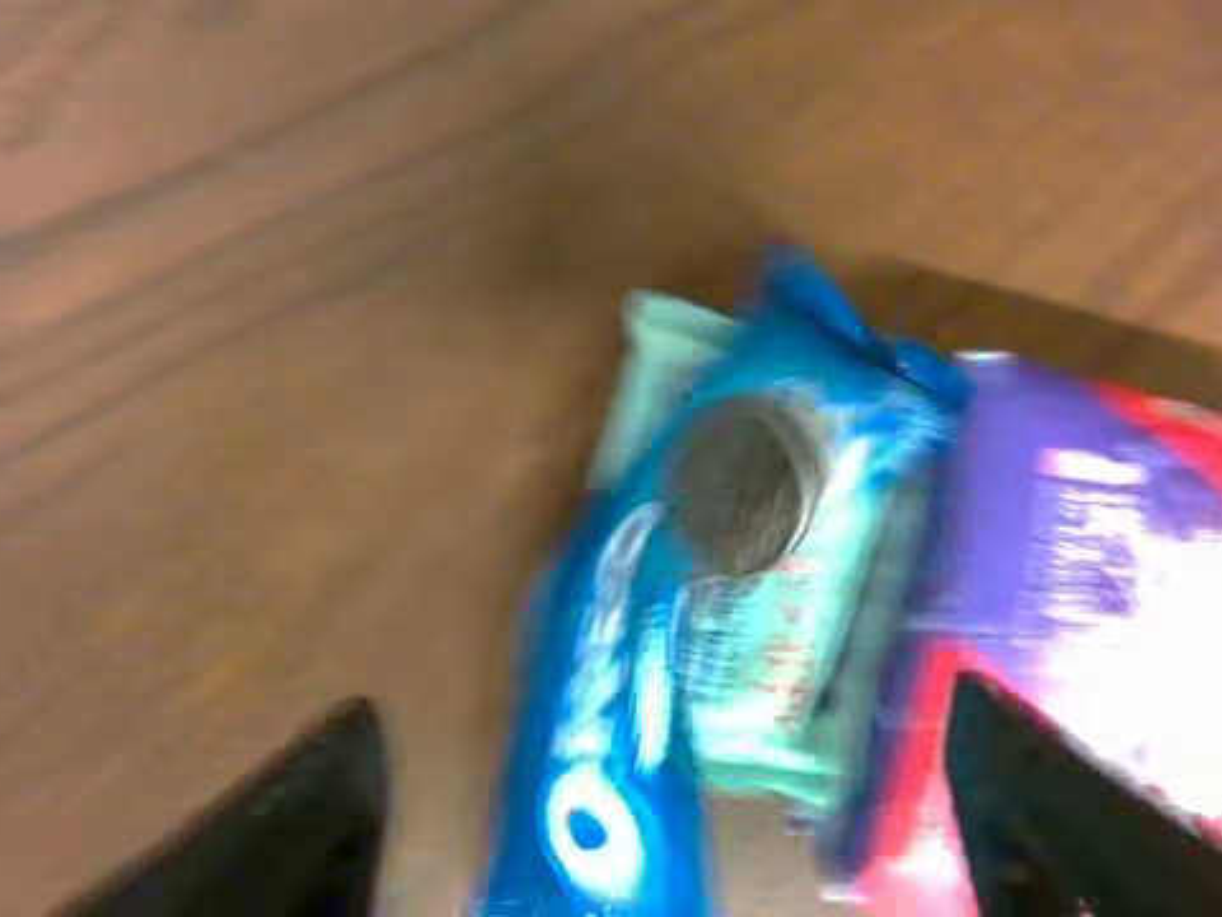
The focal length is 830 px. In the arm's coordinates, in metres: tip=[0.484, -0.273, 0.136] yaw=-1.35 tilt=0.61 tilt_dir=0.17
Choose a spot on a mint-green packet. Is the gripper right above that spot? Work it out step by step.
Mint-green packet: at (780, 666)
Spot straight below the gripper: (630, 683)
Offset right in the image ≈ 0.036 m
Offset up in the image ≈ 0.003 m
Image right, in the arm's axes = (cos(yaw), sin(yaw)) = (cos(-1.35), sin(-1.35)) = (0.219, -0.976)
Image up, in the arm's axes = (-sin(yaw), cos(yaw)) = (0.976, 0.219)
Move = offset right · image right + offset up · image up = 0.036 · (0.219, -0.976) + 0.003 · (0.976, 0.219) = (0.011, -0.034) m
Target = tip + move = (0.484, -0.273) + (0.011, -0.034) = (0.495, -0.307) m
Distance to move = √(0.011² + (-0.034)²) = 0.036 m
Lined up (within 0.02 m)? 0.036 ≥ 0.02, so no
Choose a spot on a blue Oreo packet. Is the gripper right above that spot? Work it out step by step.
Blue Oreo packet: at (617, 668)
Spot straight below the gripper: (630, 683)
Offset right in the image ≈ -0.003 m
Offset up in the image ≈ 0.003 m
Image right, in the arm's axes = (cos(yaw), sin(yaw)) = (cos(-1.35), sin(-1.35)) = (0.219, -0.976)
Image up, in the arm's axes = (-sin(yaw), cos(yaw)) = (0.976, 0.219)
Move = offset right · image right + offset up · image up = -0.003 · (0.219, -0.976) + 0.003 · (0.976, 0.219) = (0.002, 0.004) m
Target = tip + move = (0.484, -0.273) + (0.002, 0.004) = (0.486, -0.269) m
Distance to move = √(0.002² + 0.004²) = 0.004 m
Lined up (within 0.02 m)? 0.004 < 0.02, so yes
